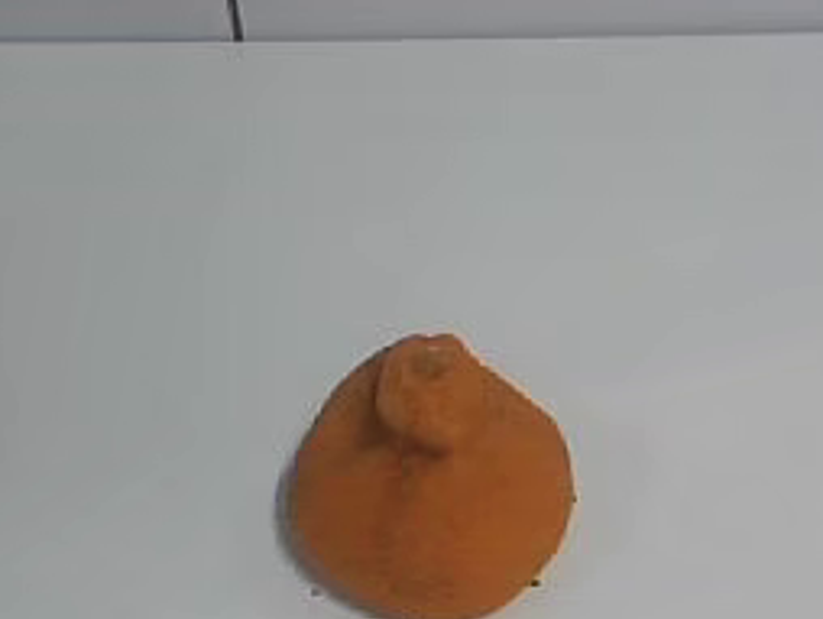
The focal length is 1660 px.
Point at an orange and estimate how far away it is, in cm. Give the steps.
Pixel: (432, 484)
Edge pixels: (340, 602), (517, 387)
Size in the image = √((517 − 340)² + (602 − 387)²) = 278 px
Actual size ≈ 7.9 cm
Depth = focal length × actual size ÷ size in the image = 1660 × 7.9 ÷ 278 = 47.2 cm
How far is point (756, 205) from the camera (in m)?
0.598
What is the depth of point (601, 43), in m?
0.681
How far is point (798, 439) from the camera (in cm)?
51.3
